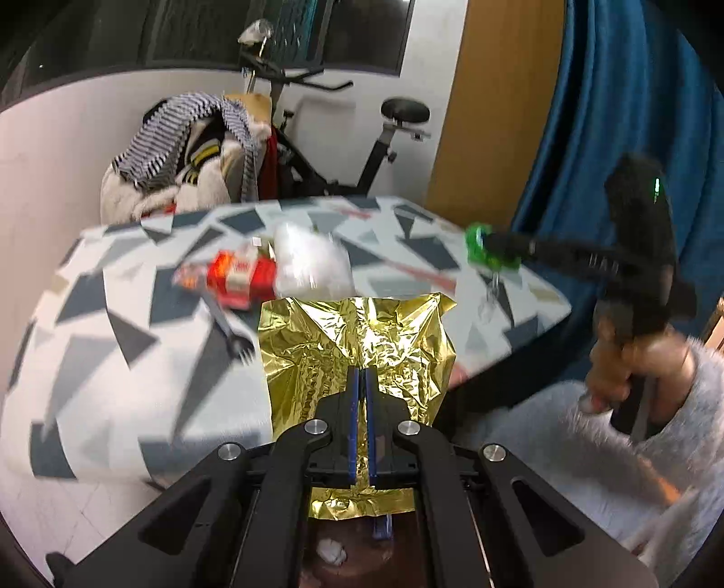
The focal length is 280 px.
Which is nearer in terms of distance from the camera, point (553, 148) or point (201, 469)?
point (201, 469)

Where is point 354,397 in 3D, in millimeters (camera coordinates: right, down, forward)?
(-2, 36, 101)

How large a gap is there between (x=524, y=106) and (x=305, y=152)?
1.169 m

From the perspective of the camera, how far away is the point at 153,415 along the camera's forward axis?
192mm

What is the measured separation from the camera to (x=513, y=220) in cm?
75.0

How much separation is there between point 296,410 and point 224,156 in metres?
0.805

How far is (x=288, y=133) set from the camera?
4.411 ft

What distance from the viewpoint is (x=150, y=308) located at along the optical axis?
0.297 m

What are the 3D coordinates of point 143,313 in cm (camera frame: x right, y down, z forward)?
(-28.6, 1.7, 28.7)

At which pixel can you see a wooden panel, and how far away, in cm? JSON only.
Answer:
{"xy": [498, 104], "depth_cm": 58.2}

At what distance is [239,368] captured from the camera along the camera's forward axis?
0.855 feet

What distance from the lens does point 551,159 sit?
58.0 centimetres

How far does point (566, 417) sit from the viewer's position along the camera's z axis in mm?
260

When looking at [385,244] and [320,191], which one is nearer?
[385,244]

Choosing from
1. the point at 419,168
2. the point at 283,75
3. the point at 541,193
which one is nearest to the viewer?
the point at 541,193

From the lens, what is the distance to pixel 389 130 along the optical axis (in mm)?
992

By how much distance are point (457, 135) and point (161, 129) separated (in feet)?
3.176

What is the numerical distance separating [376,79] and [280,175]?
701mm

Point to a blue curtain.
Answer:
(625,113)
